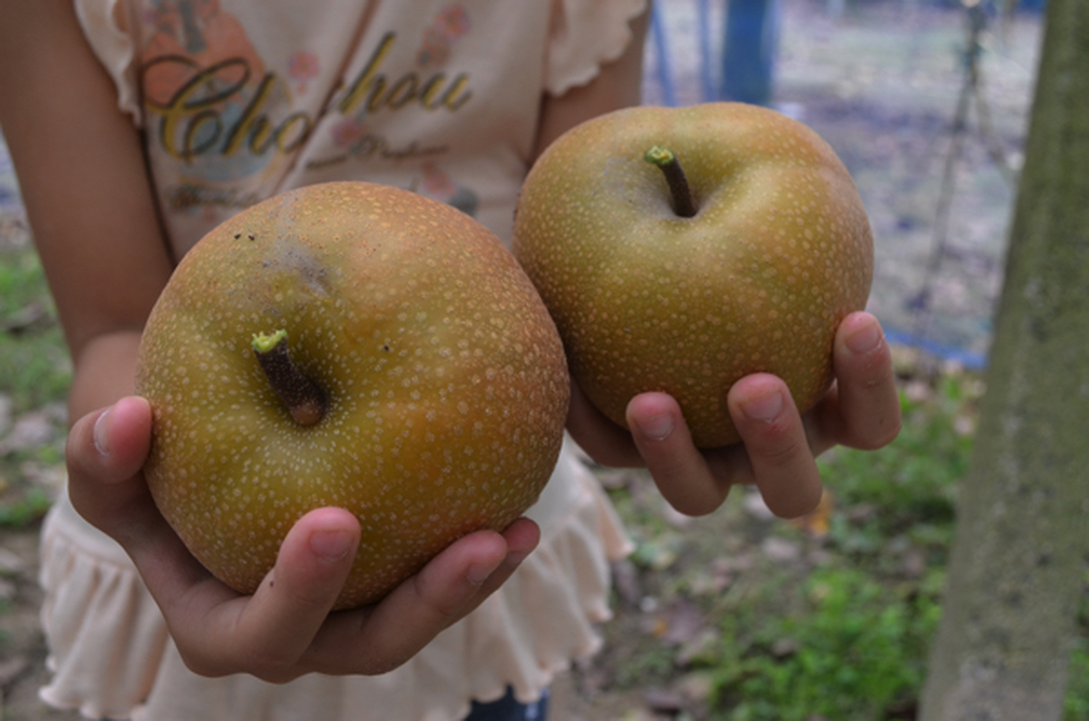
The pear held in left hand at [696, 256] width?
11.8 cm
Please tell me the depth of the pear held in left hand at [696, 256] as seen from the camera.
42.6 cm
